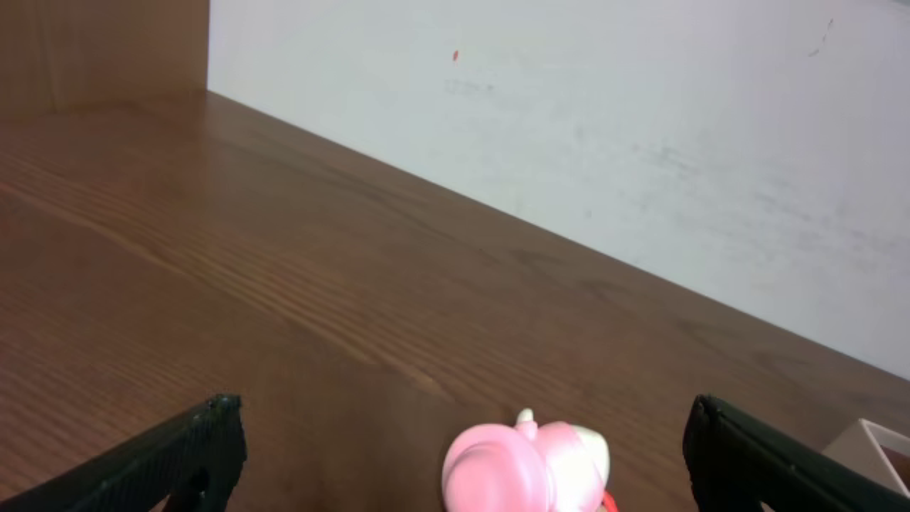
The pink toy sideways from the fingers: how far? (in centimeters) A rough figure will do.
4 to the right
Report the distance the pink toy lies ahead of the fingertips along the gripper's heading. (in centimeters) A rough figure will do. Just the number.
9
